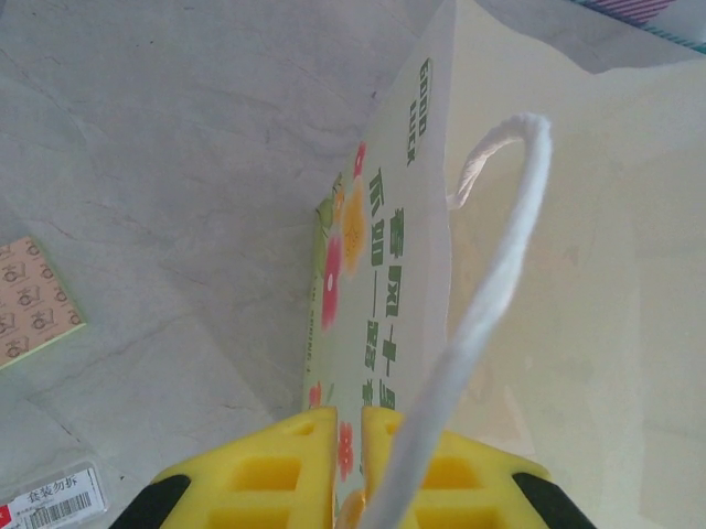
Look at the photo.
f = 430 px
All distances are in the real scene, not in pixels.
The Euclidean distance from pixel (702, 375) to pixel (226, 104) measures 0.37 meters.
In this image, the depth of pixel (18, 313) is roughly 0.31 meters.
The z-distance from the camera to pixel (349, 29) is 0.42 meters.
Checking pixel (702, 375) against pixel (226, 104), the farther from the camera turns out to be pixel (226, 104).
The distance from pixel (349, 29) to pixel (351, 148) is 0.12 meters.
For pixel (351, 148) versus pixel (687, 475), closer to the camera is pixel (687, 475).
Pixel (256, 348) is at a depth of 0.36 meters.
